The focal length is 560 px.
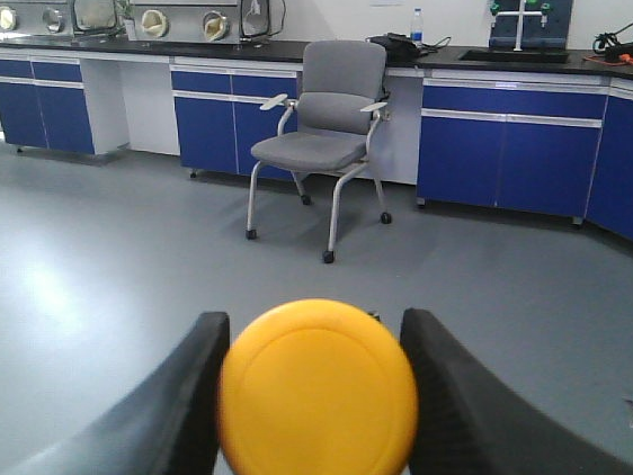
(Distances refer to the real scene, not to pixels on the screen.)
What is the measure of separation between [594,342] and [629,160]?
0.918 metres

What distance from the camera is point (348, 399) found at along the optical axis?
9.8cm

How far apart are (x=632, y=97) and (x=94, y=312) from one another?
2291mm

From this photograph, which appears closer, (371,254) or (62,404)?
(62,404)

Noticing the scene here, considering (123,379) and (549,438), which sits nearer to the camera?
(549,438)

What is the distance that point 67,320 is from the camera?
2040mm

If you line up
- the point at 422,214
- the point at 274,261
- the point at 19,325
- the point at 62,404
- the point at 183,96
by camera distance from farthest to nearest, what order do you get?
the point at 183,96, the point at 422,214, the point at 274,261, the point at 19,325, the point at 62,404

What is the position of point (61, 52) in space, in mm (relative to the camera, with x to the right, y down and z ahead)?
(-1555, -1133, 3383)

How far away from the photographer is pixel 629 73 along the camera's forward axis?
229.0 cm

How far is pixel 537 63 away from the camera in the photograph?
8.434ft

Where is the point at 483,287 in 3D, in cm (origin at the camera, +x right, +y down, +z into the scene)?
(66.1, 19.7, 222.3)

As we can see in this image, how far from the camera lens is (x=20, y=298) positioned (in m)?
2.184

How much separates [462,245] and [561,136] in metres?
0.668

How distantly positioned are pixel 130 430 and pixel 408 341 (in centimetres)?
5.4

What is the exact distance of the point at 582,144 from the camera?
2.521m

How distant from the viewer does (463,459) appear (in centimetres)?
8.0

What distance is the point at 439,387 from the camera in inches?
3.60

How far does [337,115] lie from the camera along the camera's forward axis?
267.1cm

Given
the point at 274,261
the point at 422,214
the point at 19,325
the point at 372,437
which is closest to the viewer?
the point at 372,437

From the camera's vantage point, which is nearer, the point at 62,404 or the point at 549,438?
the point at 549,438

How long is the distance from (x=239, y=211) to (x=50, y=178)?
136.6 cm

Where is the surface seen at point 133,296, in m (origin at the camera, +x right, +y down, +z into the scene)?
(-0.708, 0.228, 2.178)

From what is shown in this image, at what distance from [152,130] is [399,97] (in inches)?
68.59
